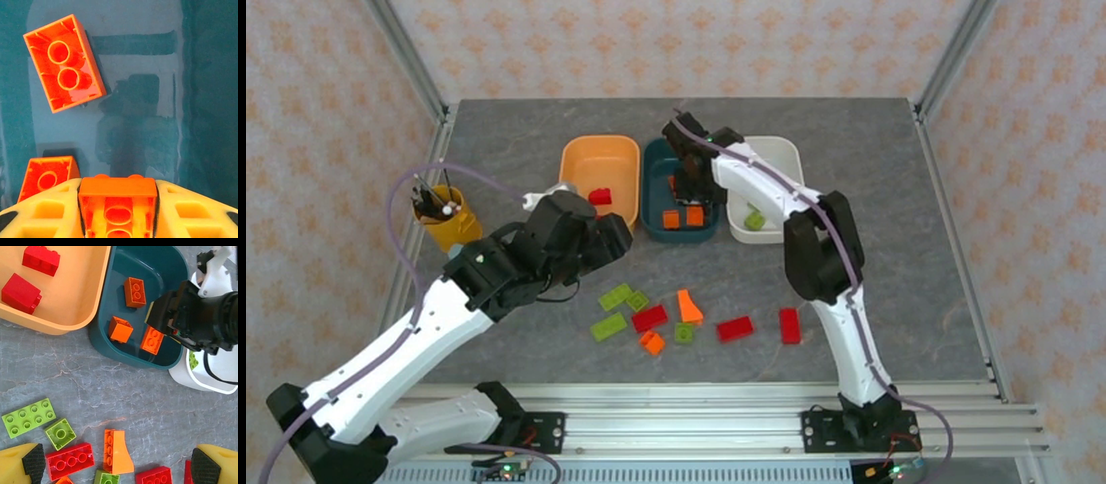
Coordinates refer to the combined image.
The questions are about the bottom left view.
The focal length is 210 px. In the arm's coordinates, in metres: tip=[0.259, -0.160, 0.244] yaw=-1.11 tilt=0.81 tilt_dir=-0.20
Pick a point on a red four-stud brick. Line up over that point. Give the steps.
Red four-stud brick: at (70, 460)
Where the gripper would land: (30, 425)
Error right in the picture ≈ 0.054 m
Error up in the picture ≈ -0.050 m
Picture right, in the arm's axes = (cos(yaw), sin(yaw)) = (cos(-1.11), sin(-1.11)) = (0.445, -0.896)
Picture up, in the arm's axes = (-sin(yaw), cos(yaw)) = (0.896, 0.445)
Move = error right · picture right + error up · picture up = 0.054 · (0.445, -0.896) + (-0.050) · (0.896, 0.445) = (-0.021, -0.071) m
Goal = tip + move = (0.259, -0.160) + (-0.021, -0.071) = (0.238, -0.231) m
Length of the move = √((-0.021)² + (-0.071)²) = 0.074 m
Lined up already (within 0.02 m)? 0.074 ≥ 0.02, so no
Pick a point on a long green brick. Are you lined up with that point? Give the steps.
Long green brick: at (28, 417)
Where the gripper would land: (30, 425)
Error right in the picture ≈ -0.002 m
Error up in the picture ≈ 0.011 m
Picture right, in the arm's axes = (cos(yaw), sin(yaw)) = (cos(-1.11), sin(-1.11)) = (0.445, -0.896)
Picture up, in the arm's axes = (-sin(yaw), cos(yaw)) = (0.896, 0.445)
Move = error right · picture right + error up · picture up = -0.002 · (0.445, -0.896) + 0.011 · (0.896, 0.445) = (0.009, 0.007) m
Goal = tip + move = (0.259, -0.160) + (0.009, 0.007) = (0.268, -0.153) m
Length of the move = √(0.009² + 0.007²) = 0.011 m
Lined up (within 0.02 m)? 0.011 < 0.02, so yes
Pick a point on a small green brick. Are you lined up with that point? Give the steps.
Small green brick: at (106, 482)
Where the gripper would land: (30, 425)
Error right in the picture ≈ 0.113 m
Error up in the picture ≈ -0.091 m
Picture right, in the arm's axes = (cos(yaw), sin(yaw)) = (cos(-1.11), sin(-1.11)) = (0.445, -0.896)
Picture up, in the arm's axes = (-sin(yaw), cos(yaw)) = (0.896, 0.445)
Move = error right · picture right + error up · picture up = 0.113 · (0.445, -0.896) + (-0.091) · (0.896, 0.445) = (-0.031, -0.142) m
Goal = tip + move = (0.259, -0.160) + (-0.031, -0.142) = (0.228, -0.302) m
Length of the move = √((-0.031)² + (-0.142)²) = 0.145 m
Lined up (within 0.02 m)? 0.145 ≥ 0.02, so no
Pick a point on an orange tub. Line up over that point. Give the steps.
Orange tub: at (69, 294)
Where the gripper would land: (30, 425)
Error right in the picture ≈ 0.051 m
Error up in the picture ≈ 0.205 m
Picture right, in the arm's axes = (cos(yaw), sin(yaw)) = (cos(-1.11), sin(-1.11)) = (0.445, -0.896)
Picture up, in the arm's axes = (-sin(yaw), cos(yaw)) = (0.896, 0.445)
Move = error right · picture right + error up · picture up = 0.051 · (0.445, -0.896) + 0.205 · (0.896, 0.445) = (0.206, 0.046) m
Goal = tip + move = (0.259, -0.160) + (0.206, 0.046) = (0.465, -0.114) m
Length of the move = √(0.206² + 0.046²) = 0.211 m
Lined up already (within 0.02 m)? 0.211 ≥ 0.02, so no
